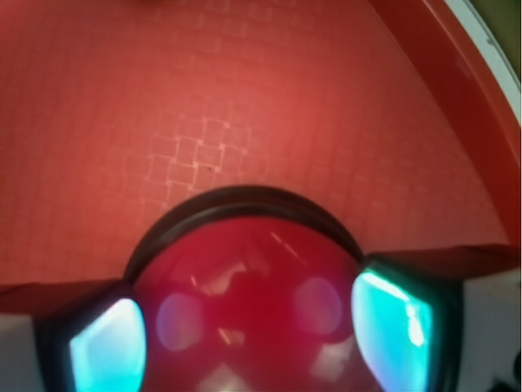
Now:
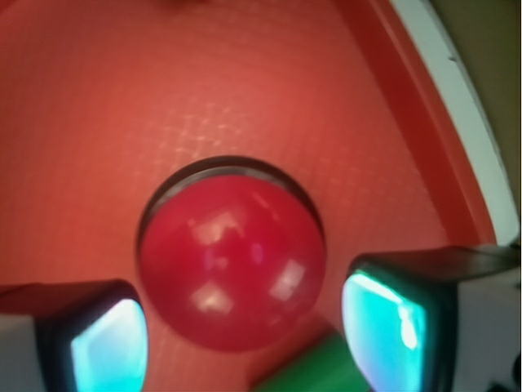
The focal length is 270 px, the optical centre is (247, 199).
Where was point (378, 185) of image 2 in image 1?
[431, 204]
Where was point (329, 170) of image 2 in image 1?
[367, 191]
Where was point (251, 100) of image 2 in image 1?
[258, 110]
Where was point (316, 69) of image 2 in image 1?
[338, 63]
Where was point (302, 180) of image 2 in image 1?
[334, 208]
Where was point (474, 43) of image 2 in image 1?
[514, 23]
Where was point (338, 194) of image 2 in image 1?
[381, 221]
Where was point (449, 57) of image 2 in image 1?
[487, 40]
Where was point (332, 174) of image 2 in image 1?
[372, 196]
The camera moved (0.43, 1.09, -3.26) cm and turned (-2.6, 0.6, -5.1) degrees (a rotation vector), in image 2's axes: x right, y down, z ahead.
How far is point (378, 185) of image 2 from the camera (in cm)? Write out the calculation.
Same point in image 1: (431, 204)
Lens distortion: too large to triangulate
Depth by eye ≈ 13.8 cm
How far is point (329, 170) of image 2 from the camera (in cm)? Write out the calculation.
Same point in image 1: (367, 191)
Lens distortion: small
With the camera's turn undone = (367, 191) rotated by (2.6, -0.6, 5.1) degrees = (365, 189)
Shift in x = 365 - 329 = 36 px
Pixels from centre = 365 - 247 = 118 px
Depth = (focal length × move right - pixels from centre × move ahead) / shift = (270 × 0.43 - 118 × (-3.26)) / 36 = (116.1 - (-384.68)) / 36 = 500.78 / 36 = 13.9 cm
